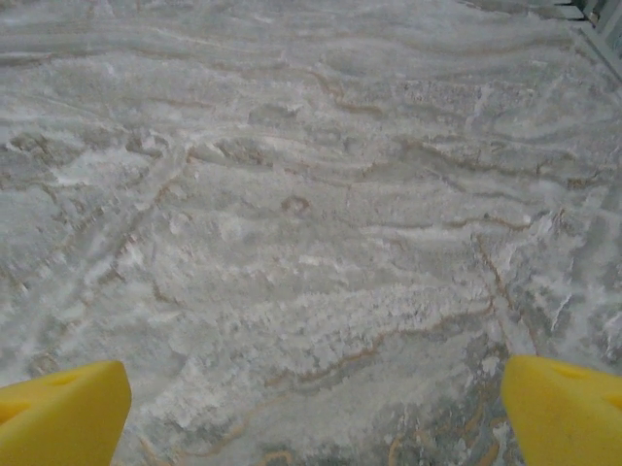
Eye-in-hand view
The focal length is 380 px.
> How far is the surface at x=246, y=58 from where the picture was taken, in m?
Its depth is about 0.289 m.
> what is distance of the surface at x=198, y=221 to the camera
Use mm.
Its depth is about 201 mm.
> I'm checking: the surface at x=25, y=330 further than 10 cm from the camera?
yes
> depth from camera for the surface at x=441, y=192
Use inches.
Around 8.4 in.
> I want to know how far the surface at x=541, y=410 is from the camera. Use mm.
I'd estimate 80 mm.
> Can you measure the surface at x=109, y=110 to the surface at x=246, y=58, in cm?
I get 10.6 cm.
